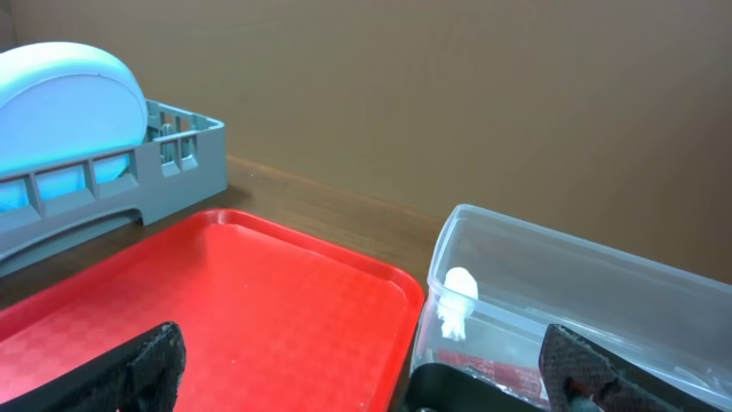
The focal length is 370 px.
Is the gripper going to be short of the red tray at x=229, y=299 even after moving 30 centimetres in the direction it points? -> No.
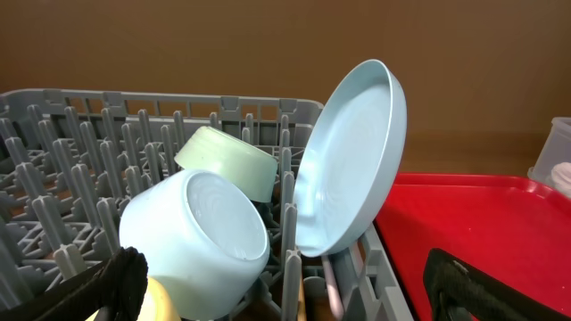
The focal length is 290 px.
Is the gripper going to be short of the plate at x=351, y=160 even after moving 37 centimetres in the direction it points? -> No.
